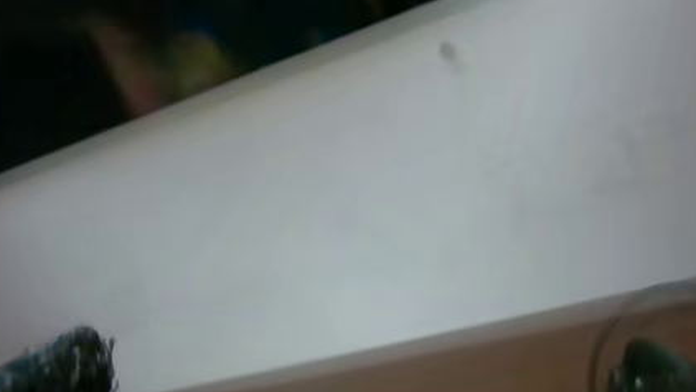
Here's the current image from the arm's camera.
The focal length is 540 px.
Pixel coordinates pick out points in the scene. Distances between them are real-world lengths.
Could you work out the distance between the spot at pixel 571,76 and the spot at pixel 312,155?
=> 12in.
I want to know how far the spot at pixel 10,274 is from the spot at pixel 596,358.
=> 32in.
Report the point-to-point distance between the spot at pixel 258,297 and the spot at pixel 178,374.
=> 7in.
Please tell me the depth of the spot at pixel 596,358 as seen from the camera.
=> 21in.
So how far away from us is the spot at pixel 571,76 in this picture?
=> 22in.
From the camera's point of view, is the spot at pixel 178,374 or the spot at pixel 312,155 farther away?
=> The spot at pixel 178,374.
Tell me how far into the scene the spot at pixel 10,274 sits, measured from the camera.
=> 32in.
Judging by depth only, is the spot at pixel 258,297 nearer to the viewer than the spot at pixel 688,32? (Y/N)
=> N.
